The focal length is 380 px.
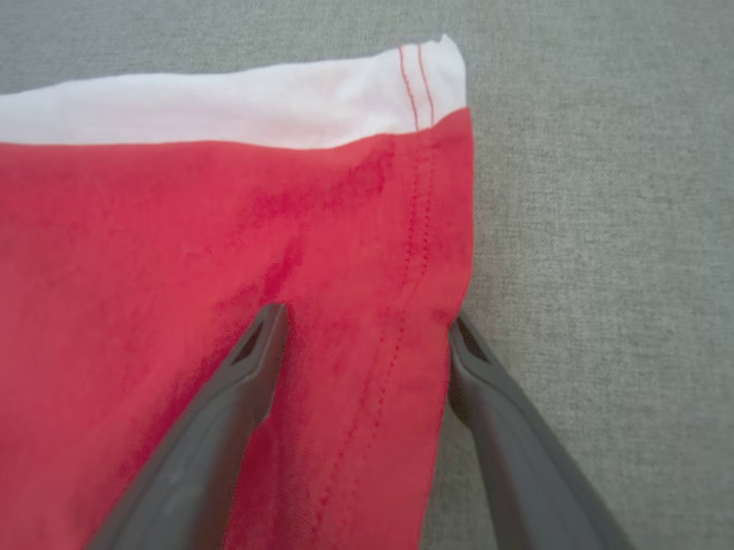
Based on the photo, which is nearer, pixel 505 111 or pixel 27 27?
pixel 505 111

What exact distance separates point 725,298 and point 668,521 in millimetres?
62

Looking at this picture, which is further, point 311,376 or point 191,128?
point 191,128

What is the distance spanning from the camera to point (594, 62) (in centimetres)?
13.9

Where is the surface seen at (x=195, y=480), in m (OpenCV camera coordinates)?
(-0.029, 0.034, 0.060)

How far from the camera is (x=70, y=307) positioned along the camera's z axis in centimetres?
12.4

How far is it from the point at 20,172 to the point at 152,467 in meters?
0.149

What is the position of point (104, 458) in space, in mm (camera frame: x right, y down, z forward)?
(-71, 50, 98)

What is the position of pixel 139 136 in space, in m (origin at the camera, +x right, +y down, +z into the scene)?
(-0.087, -0.053, 0.148)

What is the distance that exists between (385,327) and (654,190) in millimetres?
94

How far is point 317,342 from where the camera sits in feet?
0.352

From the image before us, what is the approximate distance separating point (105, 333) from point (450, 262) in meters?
0.111

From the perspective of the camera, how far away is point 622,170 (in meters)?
0.119

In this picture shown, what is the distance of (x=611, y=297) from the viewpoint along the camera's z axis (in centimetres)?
10.4

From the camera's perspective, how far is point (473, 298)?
0.109m

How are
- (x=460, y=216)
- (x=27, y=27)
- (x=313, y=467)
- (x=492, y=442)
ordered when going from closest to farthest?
(x=492, y=442), (x=313, y=467), (x=460, y=216), (x=27, y=27)

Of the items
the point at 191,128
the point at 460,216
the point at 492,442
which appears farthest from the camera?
the point at 191,128

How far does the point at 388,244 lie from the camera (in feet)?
0.381

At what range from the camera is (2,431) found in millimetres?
110

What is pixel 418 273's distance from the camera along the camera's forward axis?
0.111 meters

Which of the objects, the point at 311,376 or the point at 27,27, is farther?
the point at 27,27

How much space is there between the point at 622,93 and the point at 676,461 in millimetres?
119

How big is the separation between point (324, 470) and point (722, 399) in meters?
0.104
